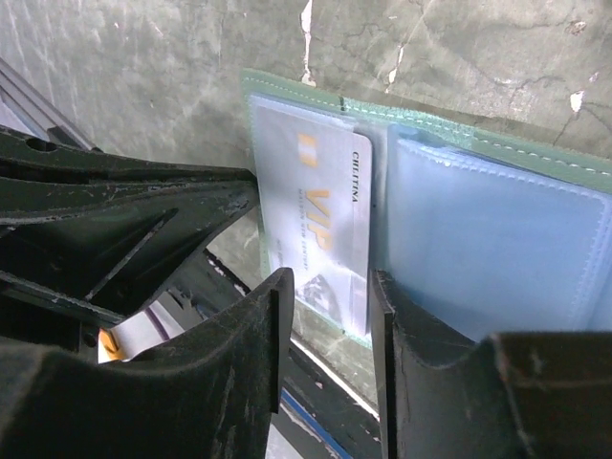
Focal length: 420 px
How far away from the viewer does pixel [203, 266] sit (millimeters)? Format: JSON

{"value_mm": 293}

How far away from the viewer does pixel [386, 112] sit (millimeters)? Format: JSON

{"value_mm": 122}

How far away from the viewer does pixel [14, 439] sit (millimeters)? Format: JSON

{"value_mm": 33}

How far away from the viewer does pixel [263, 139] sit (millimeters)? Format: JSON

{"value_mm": 168}

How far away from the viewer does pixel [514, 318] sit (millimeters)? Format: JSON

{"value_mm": 111}

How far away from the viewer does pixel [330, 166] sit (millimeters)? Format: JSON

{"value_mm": 144}

